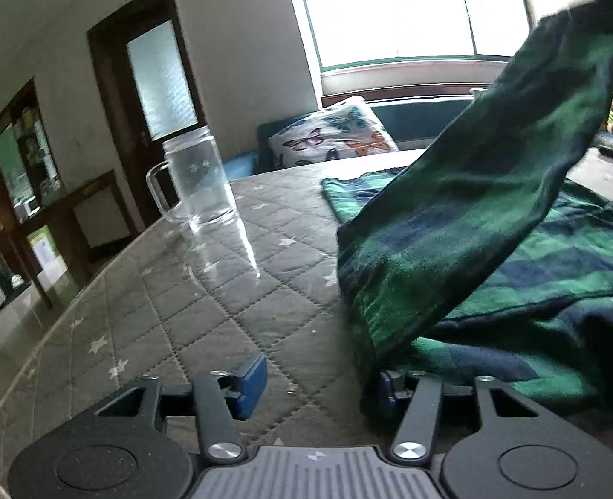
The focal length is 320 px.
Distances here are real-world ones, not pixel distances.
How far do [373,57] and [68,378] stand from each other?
2.90 m

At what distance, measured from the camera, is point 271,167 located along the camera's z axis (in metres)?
1.87

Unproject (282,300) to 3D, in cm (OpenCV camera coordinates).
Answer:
(-1.9, 4.1, 25.5)

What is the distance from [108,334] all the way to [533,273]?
383mm

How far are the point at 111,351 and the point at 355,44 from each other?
2861 mm

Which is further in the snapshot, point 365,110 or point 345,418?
point 365,110

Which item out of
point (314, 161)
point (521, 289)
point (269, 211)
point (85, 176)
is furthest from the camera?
point (85, 176)

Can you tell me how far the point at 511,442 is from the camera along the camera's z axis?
50mm

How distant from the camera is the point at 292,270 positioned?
294mm

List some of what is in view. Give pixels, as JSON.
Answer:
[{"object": "green-and-navy plaid flannel garment", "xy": [465, 239]}]

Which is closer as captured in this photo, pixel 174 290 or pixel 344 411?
pixel 344 411

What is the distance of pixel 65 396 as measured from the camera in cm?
19.9

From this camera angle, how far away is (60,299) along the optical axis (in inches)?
87.59

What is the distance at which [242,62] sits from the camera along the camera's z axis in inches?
72.78

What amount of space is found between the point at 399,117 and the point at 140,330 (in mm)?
1890

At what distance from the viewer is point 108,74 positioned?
198.5 centimetres

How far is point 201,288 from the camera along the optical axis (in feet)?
1.00

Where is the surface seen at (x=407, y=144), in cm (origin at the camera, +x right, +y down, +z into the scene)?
(61.2, -65.6, 182.4)
